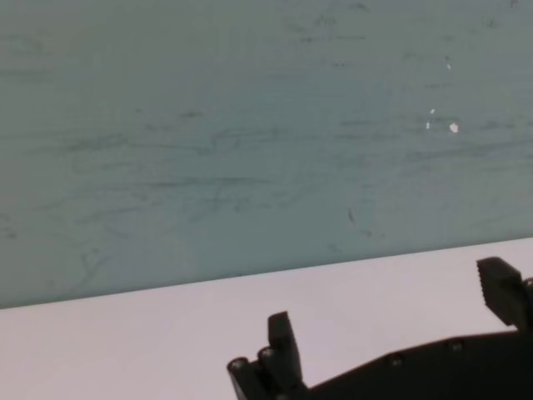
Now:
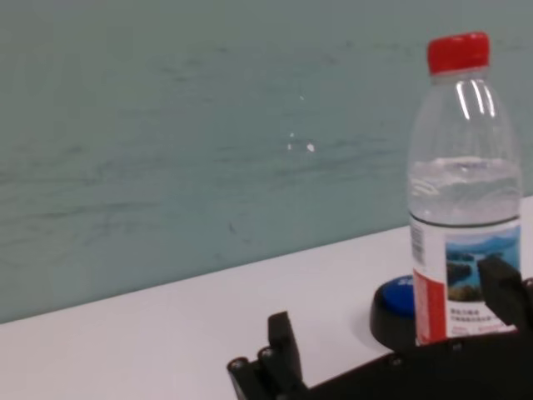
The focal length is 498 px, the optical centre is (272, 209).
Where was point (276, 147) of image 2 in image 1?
[411, 126]
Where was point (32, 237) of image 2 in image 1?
[141, 207]
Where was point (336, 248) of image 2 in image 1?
[474, 251]
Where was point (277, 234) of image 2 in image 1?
[403, 228]
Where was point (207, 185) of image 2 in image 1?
[328, 165]
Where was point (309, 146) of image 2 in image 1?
[452, 126]
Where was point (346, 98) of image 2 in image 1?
[504, 71]
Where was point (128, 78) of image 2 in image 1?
[253, 39]
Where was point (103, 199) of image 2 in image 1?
[216, 173]
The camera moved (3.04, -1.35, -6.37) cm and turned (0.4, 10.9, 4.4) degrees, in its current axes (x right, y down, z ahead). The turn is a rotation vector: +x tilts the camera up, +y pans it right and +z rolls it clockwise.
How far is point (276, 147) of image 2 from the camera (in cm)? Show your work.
Match in image 1: (411, 126)
Lens distortion: small
With the camera's turn undone = (411, 126) rotated by (-0.4, -10.9, -4.4) degrees = (307, 126)
Disparity in x = 307 - 276 = 31 px
Pixels from centre = 307 - 272 = 35 px
Depth = (focal length * move right - pixels from centre * move ahead) / disparity = (498 * 3.04 - 35 * (-6.37)) / 31 = (1513.92 - (-222.95)) / 31 = 1736.87 / 31 = 56.0 cm
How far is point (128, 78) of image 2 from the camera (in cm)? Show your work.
Match in image 1: (253, 39)
Lens distortion: small
With the camera's turn undone = (253, 39) rotated by (-0.4, -10.9, -4.4) degrees = (143, 44)
Disparity in y = 44 - 78 = -34 px
Pixels from centre = 44 - 209 = -165 px
Depth = (focal length * move down - pixels from centre * move ahead) / disparity = (498 * (-1.35) - (-165) * (-6.37)) / (-34) = (-672.3 - 1051.05) / (-34) = -1723.35 / (-34) = 50.7 cm
